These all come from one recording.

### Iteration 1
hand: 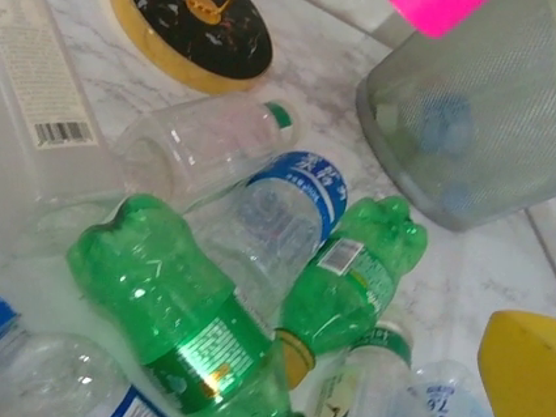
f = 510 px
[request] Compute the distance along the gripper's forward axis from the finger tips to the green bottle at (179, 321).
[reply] 10cm
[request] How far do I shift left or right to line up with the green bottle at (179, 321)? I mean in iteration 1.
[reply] left 2cm

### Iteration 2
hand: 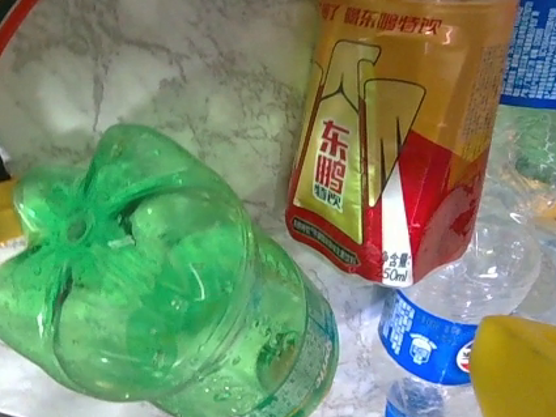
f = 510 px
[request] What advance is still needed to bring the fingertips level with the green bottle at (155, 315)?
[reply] 1cm
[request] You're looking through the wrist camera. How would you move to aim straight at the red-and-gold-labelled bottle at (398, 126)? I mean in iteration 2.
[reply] right 5cm and up 1cm
